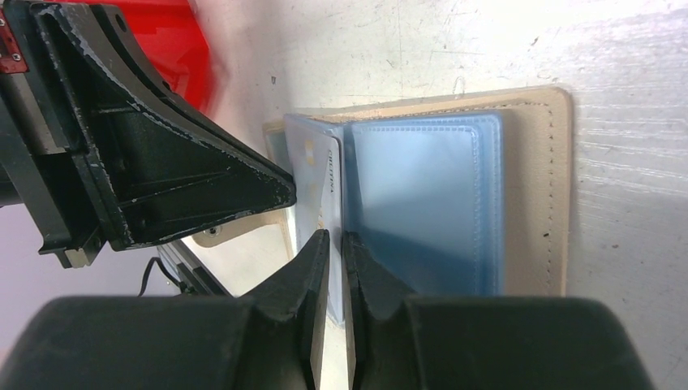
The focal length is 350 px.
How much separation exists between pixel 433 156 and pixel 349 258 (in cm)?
4.1

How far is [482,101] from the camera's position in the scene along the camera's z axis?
0.102 meters

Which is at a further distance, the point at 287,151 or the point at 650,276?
the point at 287,151

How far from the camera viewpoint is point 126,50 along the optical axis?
150mm

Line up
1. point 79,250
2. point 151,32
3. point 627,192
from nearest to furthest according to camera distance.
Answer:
point 627,192 < point 79,250 < point 151,32

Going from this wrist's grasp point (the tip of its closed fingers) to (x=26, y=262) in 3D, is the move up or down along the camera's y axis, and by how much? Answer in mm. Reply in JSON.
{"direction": "down", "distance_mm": 100}

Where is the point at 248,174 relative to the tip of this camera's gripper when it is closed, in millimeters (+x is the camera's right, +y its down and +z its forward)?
(-43, -28, 24)

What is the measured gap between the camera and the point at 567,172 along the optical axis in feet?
0.293

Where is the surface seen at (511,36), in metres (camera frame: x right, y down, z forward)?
(0.044, -0.041, 0.091)

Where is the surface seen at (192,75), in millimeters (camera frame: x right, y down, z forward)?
(-106, -85, 250)

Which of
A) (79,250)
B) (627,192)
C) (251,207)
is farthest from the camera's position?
(251,207)

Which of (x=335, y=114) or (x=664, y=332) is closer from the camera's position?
(x=664, y=332)

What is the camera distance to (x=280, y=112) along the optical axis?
0.635 feet

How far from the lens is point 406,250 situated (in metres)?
0.125

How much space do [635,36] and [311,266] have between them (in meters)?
0.093

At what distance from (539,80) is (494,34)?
0.018m

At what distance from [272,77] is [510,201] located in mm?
140

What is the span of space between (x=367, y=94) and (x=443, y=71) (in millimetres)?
36

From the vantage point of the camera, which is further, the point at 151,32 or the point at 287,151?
the point at 151,32

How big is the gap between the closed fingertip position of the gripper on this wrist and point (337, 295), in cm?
3.7

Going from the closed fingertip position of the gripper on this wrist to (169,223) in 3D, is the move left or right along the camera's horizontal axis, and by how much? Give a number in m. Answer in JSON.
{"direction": "left", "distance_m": 0.081}

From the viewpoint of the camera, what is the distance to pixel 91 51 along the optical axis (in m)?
0.125

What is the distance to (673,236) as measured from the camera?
0.077 meters

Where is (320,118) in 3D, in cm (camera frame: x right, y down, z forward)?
(-1.0, -3.6, 16.6)

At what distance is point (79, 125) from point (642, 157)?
17.7 centimetres

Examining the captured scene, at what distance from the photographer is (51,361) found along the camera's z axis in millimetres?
30

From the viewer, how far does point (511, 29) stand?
91mm
